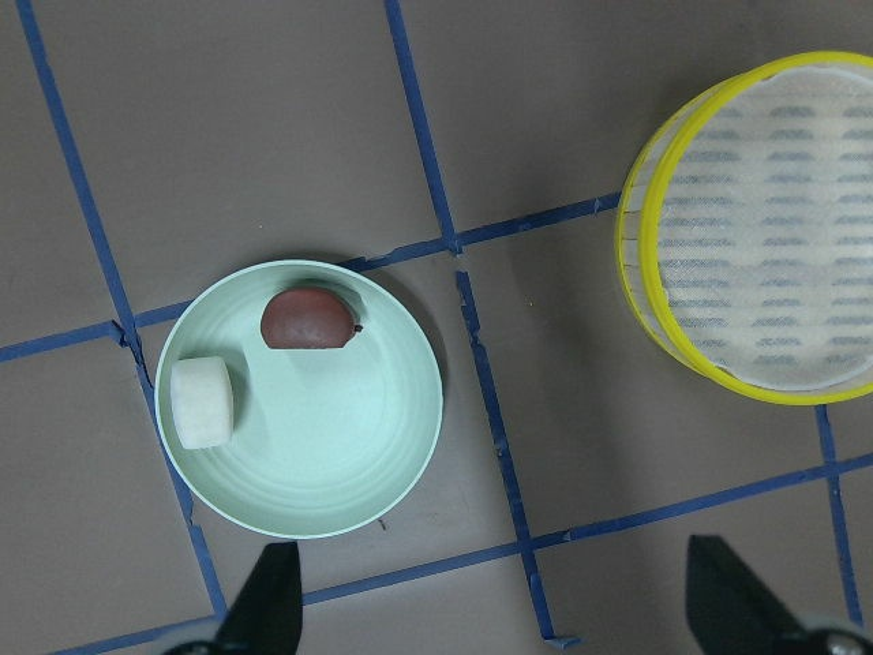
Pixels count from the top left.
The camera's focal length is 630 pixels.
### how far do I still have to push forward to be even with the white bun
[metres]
~0.267 m

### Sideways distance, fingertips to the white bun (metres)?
0.175 m left

